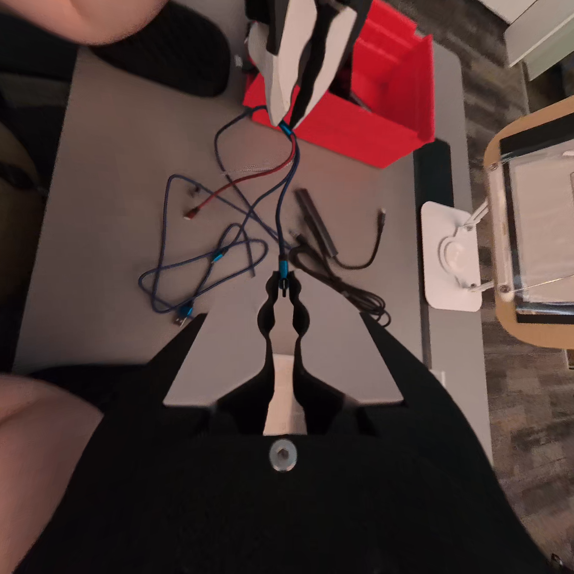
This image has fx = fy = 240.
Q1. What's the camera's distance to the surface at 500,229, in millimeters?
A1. about 356 millimeters

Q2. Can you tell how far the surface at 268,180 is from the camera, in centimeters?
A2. about 38.5 centimeters

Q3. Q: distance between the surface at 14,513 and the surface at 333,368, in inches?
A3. about 9.8 inches

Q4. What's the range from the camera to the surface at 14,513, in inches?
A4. about 6.3 inches

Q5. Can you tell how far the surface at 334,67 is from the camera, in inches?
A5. about 8.5 inches

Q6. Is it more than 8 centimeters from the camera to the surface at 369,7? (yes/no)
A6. yes

